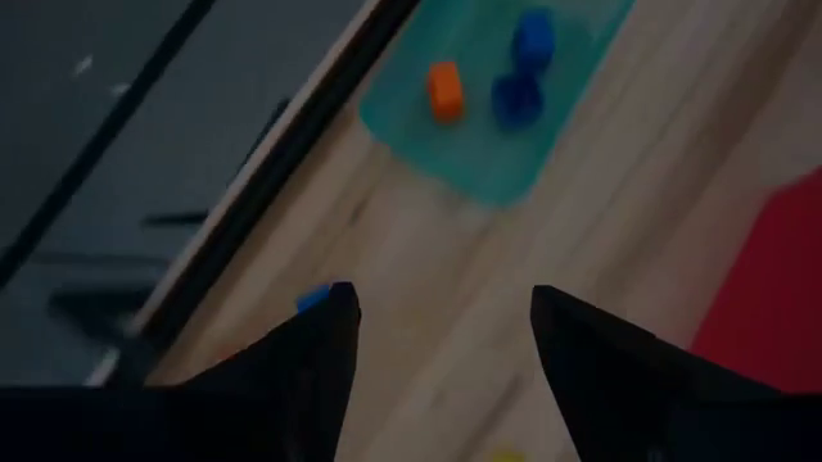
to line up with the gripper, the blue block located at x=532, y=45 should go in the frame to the left.
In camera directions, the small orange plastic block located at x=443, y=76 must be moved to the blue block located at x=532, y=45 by 0.065 m right, 0.022 m up and 0.004 m back.
